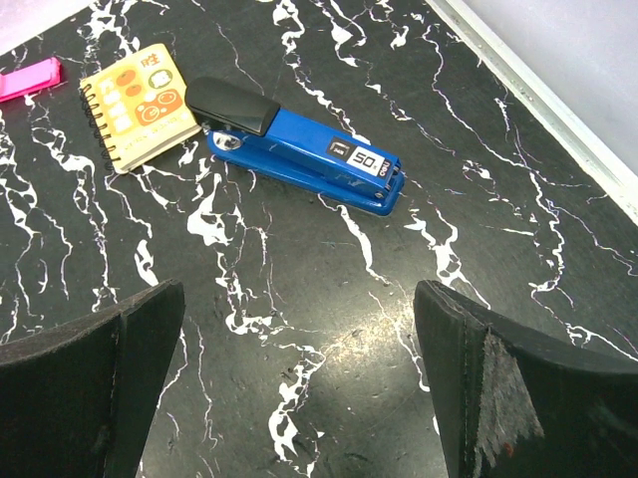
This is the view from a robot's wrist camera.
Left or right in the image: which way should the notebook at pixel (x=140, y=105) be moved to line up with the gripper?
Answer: right
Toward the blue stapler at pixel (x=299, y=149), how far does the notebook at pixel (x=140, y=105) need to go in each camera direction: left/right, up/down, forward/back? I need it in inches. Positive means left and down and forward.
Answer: (-5.3, 2.2, -3.1)
